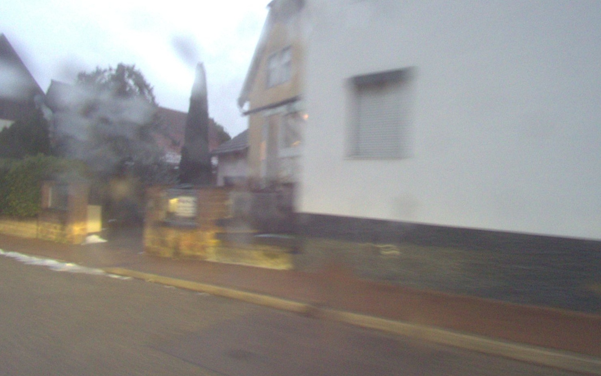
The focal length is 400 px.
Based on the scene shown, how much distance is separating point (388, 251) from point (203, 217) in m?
4.05

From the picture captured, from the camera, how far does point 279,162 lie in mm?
12120

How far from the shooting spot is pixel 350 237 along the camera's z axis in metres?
6.66

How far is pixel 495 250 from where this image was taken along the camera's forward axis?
545cm

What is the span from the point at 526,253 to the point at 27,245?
12640mm

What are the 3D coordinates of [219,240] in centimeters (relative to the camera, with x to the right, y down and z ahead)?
(-165, 104, 817)

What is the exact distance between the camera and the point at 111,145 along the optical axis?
17565mm

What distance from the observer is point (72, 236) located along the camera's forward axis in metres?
11.1

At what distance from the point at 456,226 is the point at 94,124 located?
52.9ft

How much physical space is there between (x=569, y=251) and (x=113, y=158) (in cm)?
1738

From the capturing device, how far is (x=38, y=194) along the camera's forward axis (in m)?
12.1

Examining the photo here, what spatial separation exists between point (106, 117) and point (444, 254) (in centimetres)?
1688

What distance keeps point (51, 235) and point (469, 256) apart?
1158 cm

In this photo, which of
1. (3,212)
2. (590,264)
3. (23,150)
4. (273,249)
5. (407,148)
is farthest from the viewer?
(23,150)

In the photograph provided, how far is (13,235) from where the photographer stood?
43.0 ft

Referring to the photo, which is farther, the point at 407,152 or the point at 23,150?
the point at 23,150

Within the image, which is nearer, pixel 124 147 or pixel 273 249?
pixel 273 249

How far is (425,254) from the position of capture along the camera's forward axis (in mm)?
5920

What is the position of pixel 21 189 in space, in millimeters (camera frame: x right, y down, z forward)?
(-8947, 39, 12300)

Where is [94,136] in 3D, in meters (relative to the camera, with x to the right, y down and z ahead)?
(-9.15, -2.23, 17.28)

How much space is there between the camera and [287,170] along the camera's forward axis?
38.3 ft

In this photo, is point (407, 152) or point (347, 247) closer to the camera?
point (407, 152)

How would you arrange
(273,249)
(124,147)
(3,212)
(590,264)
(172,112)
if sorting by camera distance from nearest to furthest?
(590,264) < (273,249) < (3,212) < (124,147) < (172,112)
